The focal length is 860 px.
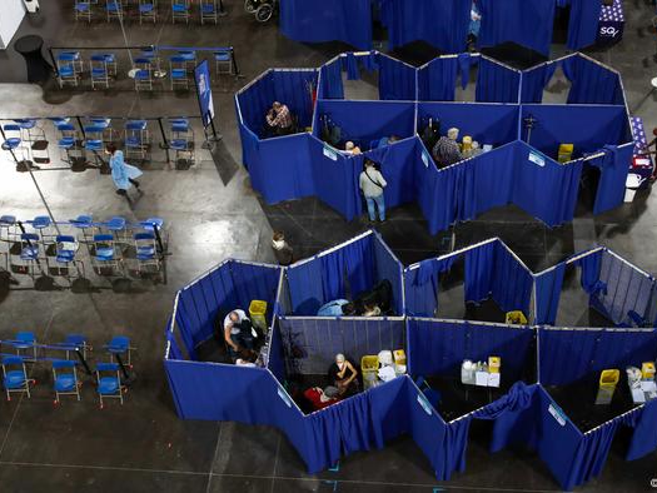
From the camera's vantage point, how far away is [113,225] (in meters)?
17.4

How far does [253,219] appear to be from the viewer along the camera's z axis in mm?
18382

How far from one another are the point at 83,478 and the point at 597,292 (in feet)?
31.2

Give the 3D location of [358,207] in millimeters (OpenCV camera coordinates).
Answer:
(634, -830, 18006)

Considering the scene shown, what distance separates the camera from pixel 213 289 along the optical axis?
15227 millimetres

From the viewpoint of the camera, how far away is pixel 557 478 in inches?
532

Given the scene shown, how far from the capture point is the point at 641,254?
16.8m

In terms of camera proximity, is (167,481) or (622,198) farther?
(622,198)

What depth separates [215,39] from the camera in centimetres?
2340

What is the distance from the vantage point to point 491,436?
44.8 feet

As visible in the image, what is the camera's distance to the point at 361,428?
13.7m

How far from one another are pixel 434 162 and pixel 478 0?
620 centimetres

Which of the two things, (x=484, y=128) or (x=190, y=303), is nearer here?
(x=190, y=303)

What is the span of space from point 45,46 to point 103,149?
507 cm

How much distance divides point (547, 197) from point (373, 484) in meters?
6.93

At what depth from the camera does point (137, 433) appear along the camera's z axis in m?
14.8

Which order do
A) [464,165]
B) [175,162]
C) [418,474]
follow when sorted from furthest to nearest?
[175,162], [464,165], [418,474]

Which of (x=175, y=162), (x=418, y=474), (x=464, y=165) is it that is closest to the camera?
(x=418, y=474)

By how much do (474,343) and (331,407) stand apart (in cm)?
275

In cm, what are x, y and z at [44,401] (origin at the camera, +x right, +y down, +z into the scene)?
(-503, 274, 1544)

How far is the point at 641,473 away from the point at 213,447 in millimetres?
7029

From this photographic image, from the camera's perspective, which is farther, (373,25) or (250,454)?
(373,25)

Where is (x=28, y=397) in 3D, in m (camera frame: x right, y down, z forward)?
(-5.34, 2.69, 15.52)
